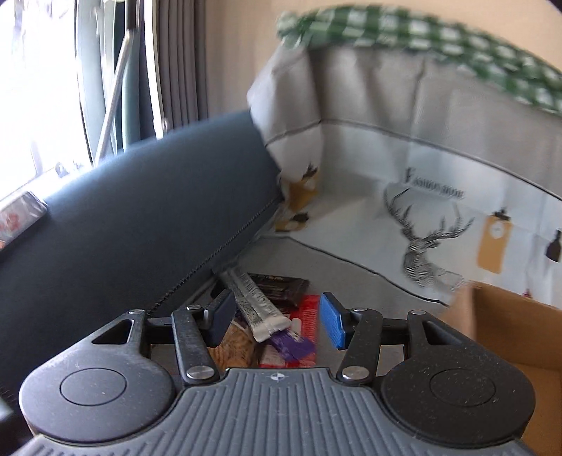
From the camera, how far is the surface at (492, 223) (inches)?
Approximately 14.9 in.
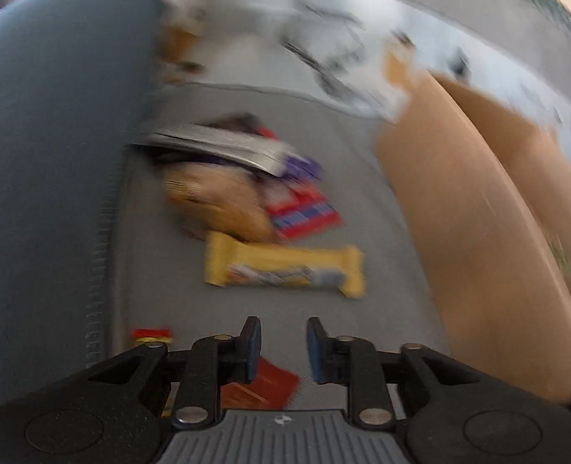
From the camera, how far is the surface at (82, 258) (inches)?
Approximately 5.8 in.
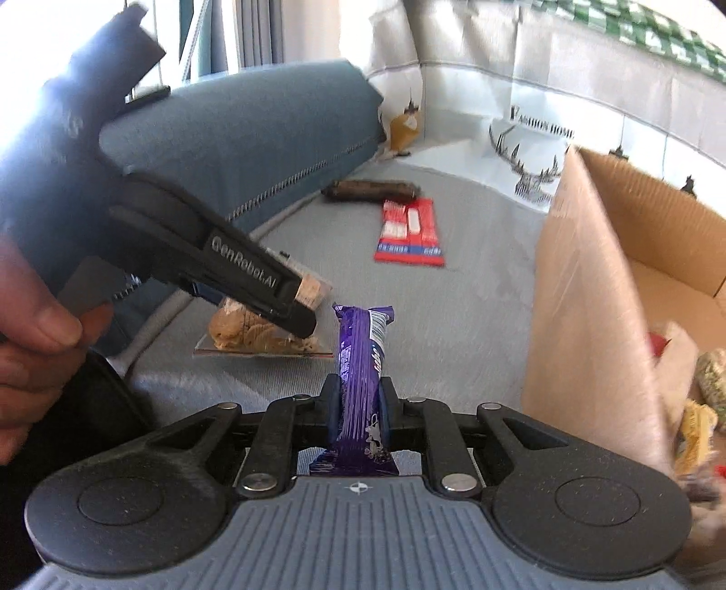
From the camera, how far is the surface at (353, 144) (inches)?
Approximately 19.1 in.
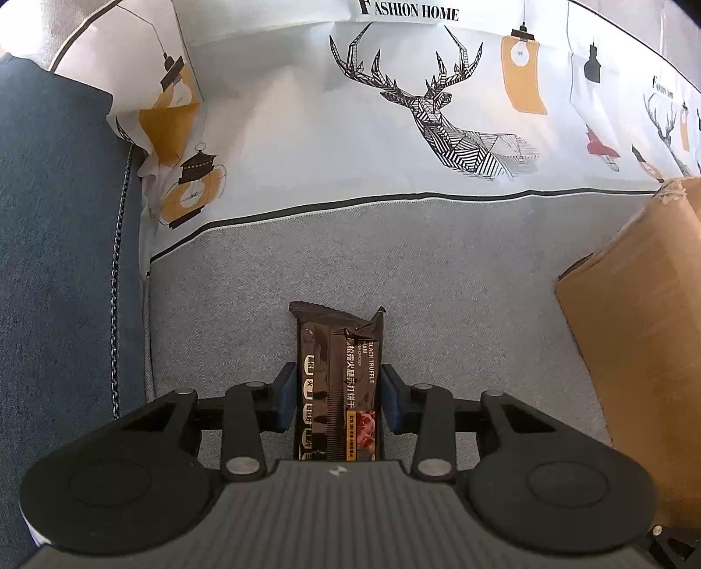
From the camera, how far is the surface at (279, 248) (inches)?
Approximately 7.8 in.
